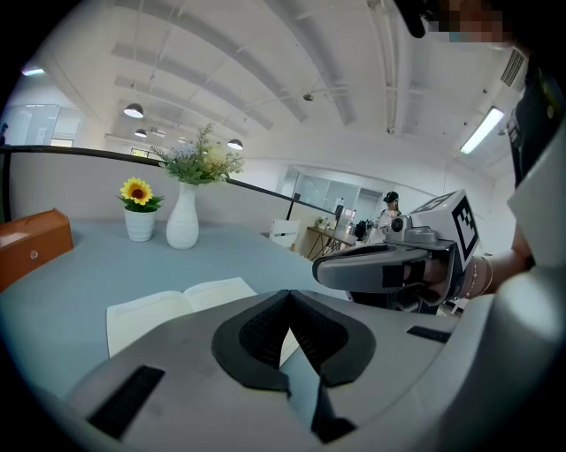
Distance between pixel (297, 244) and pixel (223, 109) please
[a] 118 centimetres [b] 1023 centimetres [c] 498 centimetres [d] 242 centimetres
[c] 498 centimetres
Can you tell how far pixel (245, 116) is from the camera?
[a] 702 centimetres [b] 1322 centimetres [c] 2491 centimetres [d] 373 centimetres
[d] 373 centimetres
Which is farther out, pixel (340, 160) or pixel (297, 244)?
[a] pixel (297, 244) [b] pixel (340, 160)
[b] pixel (340, 160)
